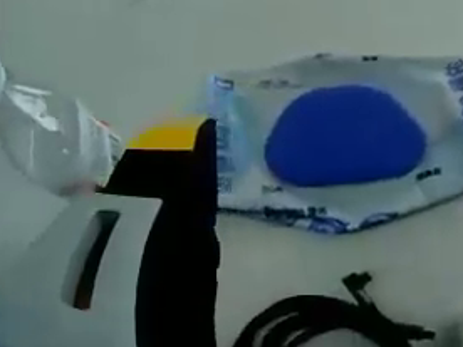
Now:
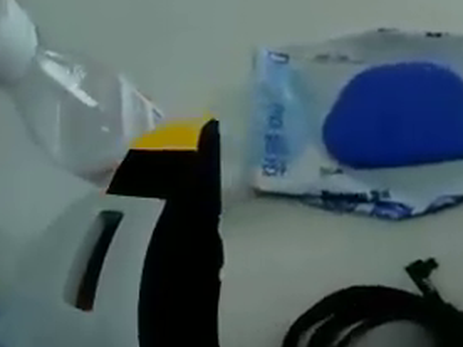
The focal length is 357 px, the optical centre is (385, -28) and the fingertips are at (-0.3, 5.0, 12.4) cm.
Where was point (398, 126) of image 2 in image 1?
[336, 147]
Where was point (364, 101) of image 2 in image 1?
[304, 123]
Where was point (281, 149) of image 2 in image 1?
[226, 168]
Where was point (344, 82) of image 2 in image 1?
[285, 106]
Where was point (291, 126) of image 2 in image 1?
[235, 147]
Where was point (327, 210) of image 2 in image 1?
[269, 224]
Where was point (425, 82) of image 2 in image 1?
[361, 105]
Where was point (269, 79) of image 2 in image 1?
[216, 104]
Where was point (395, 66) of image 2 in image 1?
[332, 89]
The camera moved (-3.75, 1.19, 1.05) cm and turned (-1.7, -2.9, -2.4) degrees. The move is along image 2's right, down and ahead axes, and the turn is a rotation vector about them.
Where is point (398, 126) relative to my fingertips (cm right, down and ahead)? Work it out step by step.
Same point in image 1: (336, 147)
Lens distortion: too large to triangulate
Depth by eye ≈ 21.6 cm
Right of the camera ≈ 0.8 cm
Down from the camera ≈ 10.0 cm
Offset = (right, down, depth) − fingertips = (0.8, 10.0, 21.6) − (-0.3, 5.0, 12.4) = (1.1, 5.0, 9.2) cm
Between the fingers? no
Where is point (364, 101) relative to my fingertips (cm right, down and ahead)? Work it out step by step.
Same point in image 1: (304, 123)
Lens distortion: too large to triangulate
Depth by eye ≈ 22.7 cm
Right of the camera ≈ -1.4 cm
Down from the camera ≈ 8.6 cm
Offset = (right, down, depth) − fingertips = (-1.4, 8.6, 22.7) − (-0.3, 5.0, 12.4) = (-1.1, 3.6, 10.3) cm
Between the fingers? no
